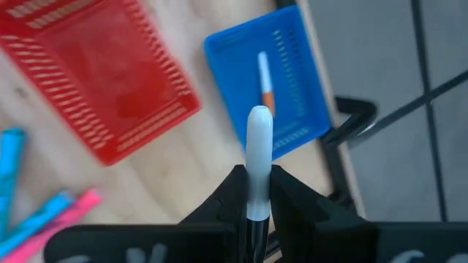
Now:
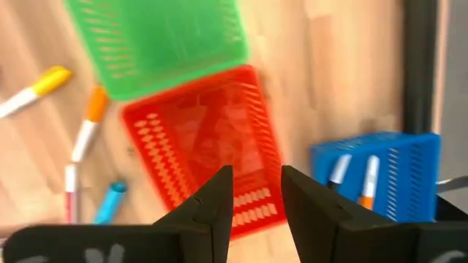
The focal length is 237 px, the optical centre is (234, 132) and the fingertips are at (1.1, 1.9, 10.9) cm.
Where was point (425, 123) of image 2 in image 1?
[291, 3]
